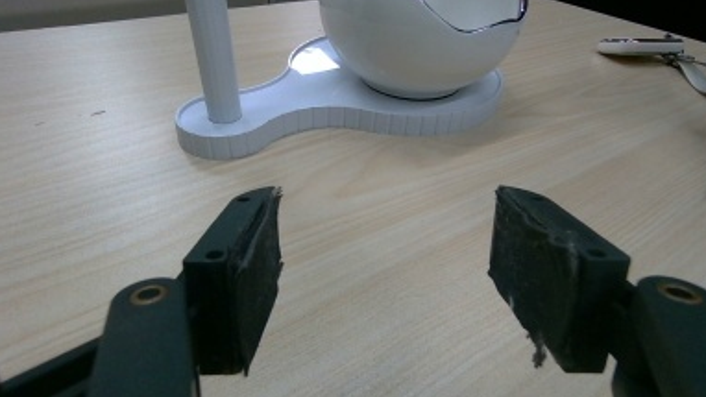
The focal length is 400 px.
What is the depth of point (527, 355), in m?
0.148
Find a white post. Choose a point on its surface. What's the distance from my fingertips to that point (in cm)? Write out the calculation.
Where the fingertips would meet: at (388, 213), depth ≈ 11.4 cm
White post: at (204, 32), depth ≈ 20.8 cm
Forward = object depth - fingertip depth = 20.8 - 11.4 = 9.4 cm
Right of the fingertips ≈ -8.8 cm
Down from the fingertips ≈ -8.8 cm
Straight-line distance = √(forward² + right² + down²) = √(9.4² + (-8.8)² + (-8.8)²) = 15.6 cm
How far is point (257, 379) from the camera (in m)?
0.135
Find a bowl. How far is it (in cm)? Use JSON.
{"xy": [424, 21], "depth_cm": 21.5}
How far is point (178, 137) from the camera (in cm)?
24.0
